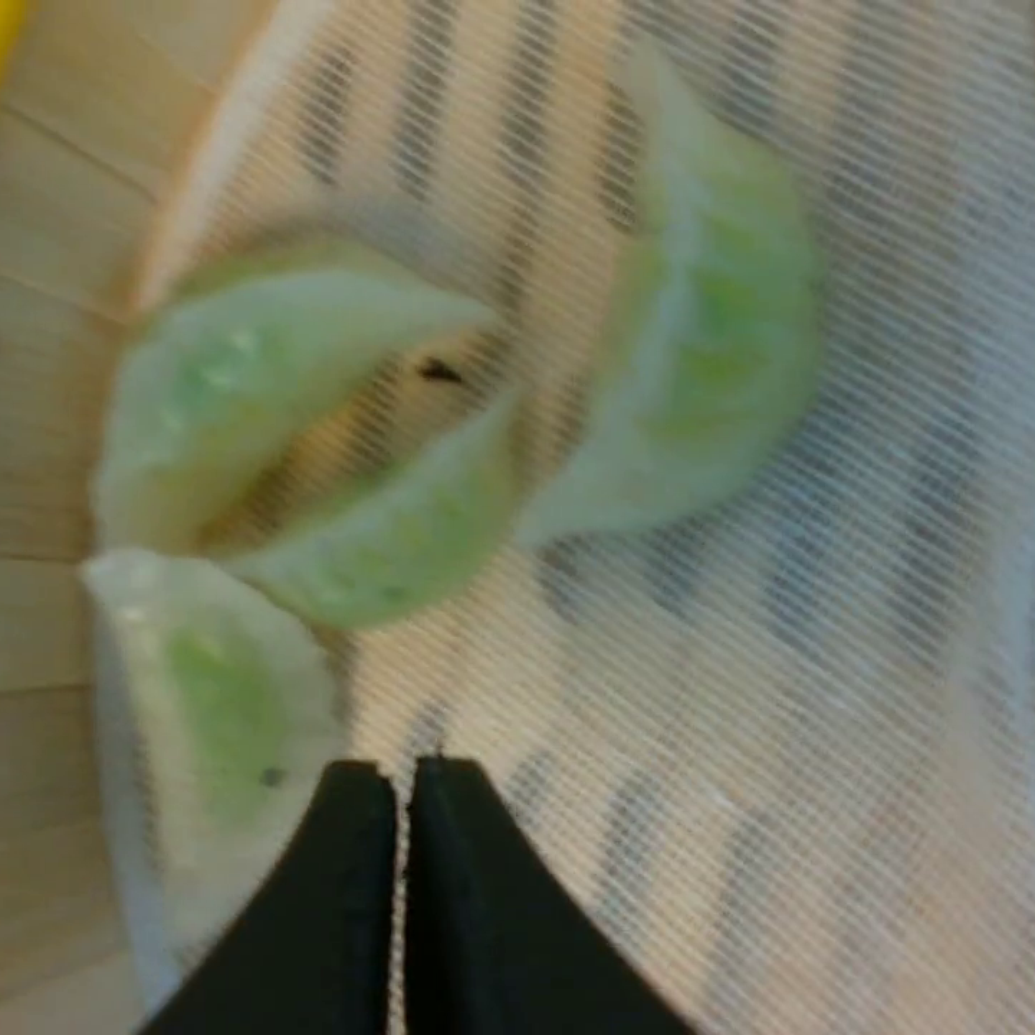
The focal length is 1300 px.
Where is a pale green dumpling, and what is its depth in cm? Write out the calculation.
Position in the image: (707, 361)
Opposite edges: (612, 301), (821, 351)
Size in pixels = sqrt((821 - 612)^2 + (351 - 301)^2) = 215 px
Actual size ≈ 2.4 cm
Distance = focal length * actual size / size in pixels = 1300 * 2.4 / 215 = 14.5 cm
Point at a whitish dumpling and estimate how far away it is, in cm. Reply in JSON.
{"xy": [229, 684], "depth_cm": 16.5}
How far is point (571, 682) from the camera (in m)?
0.157
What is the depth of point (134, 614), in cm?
16.4
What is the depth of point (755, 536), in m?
0.150
